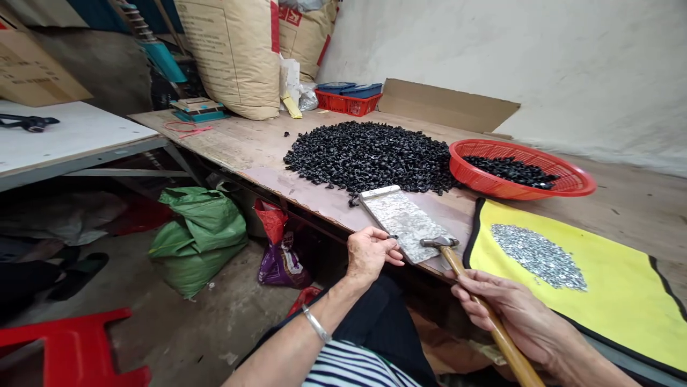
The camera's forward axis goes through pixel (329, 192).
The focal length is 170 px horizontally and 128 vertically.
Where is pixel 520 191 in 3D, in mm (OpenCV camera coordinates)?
(410, -3, 364)

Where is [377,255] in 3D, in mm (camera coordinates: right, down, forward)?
(70, 124, 251)

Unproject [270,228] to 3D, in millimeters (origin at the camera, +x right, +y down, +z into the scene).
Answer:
(-196, 157, 553)

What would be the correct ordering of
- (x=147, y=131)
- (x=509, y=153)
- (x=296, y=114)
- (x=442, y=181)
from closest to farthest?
(x=442, y=181) < (x=509, y=153) < (x=147, y=131) < (x=296, y=114)

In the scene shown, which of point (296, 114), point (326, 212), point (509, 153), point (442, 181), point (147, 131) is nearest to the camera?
point (326, 212)

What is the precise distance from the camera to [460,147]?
0.53 metres

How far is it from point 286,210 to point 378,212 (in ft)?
0.92

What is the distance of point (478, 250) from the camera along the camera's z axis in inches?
12.58

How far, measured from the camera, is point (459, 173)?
452 mm

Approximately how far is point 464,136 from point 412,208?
2.395 feet

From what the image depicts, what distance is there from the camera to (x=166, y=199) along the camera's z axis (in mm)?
792

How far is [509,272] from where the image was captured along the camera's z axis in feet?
0.94

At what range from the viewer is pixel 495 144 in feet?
1.75

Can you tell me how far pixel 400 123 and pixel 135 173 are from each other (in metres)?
1.19

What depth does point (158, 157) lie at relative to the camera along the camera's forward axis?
43.92 inches

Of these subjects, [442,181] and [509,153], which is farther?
[509,153]

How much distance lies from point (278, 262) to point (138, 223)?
1.20 metres

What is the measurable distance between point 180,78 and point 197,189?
0.56 m

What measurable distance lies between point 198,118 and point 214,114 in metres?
0.07

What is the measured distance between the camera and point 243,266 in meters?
0.94

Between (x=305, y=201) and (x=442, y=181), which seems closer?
(x=305, y=201)

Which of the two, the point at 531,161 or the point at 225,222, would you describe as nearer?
the point at 531,161

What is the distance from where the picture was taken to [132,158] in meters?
1.07
